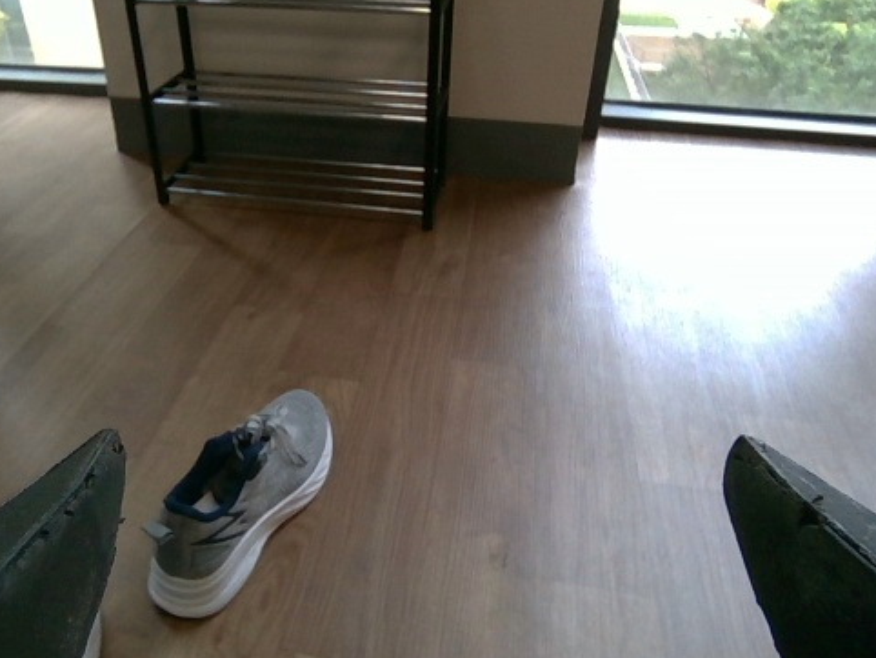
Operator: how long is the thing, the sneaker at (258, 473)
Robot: My estimate is 24.6 centimeters.
